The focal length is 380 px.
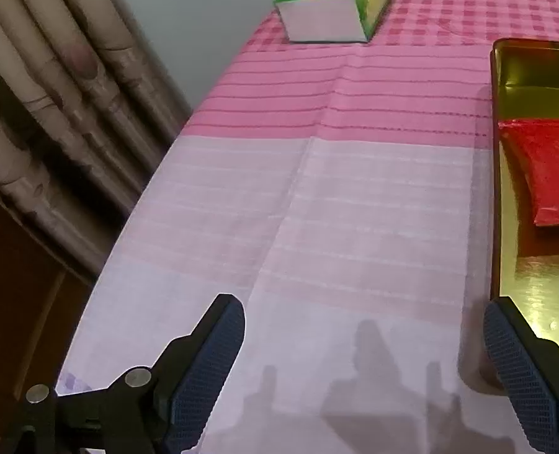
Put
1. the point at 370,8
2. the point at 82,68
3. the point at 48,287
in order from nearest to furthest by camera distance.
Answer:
the point at 370,8 → the point at 82,68 → the point at 48,287

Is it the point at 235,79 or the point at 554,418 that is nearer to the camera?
the point at 554,418

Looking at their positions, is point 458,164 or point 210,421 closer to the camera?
point 210,421

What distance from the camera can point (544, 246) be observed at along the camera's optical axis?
181 mm

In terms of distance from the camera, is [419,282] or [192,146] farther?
[192,146]

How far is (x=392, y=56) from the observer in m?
0.324

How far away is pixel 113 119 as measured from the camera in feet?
2.327

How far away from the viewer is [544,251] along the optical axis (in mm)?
180

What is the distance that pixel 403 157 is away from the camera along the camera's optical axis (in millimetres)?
257

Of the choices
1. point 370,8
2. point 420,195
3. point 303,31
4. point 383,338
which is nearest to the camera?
point 383,338

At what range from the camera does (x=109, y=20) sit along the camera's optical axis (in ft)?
2.016

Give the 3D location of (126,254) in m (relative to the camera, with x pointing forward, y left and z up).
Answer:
(0.305, 0.131, -0.025)

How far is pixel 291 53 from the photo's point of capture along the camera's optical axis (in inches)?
15.02

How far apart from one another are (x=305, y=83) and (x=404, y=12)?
0.154 m

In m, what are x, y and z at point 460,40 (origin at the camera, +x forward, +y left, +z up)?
(0.307, -0.170, 0.183)

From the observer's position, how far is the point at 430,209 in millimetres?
228

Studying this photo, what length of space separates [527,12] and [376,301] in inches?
14.23

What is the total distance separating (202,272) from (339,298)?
101 mm

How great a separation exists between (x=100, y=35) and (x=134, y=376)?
74.8 cm

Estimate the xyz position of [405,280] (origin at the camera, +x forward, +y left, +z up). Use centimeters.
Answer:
(20.9, -7.1, -3.1)

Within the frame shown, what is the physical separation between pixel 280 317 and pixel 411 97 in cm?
20.4

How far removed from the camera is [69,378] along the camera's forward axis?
25.9 cm

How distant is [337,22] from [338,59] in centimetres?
4.3
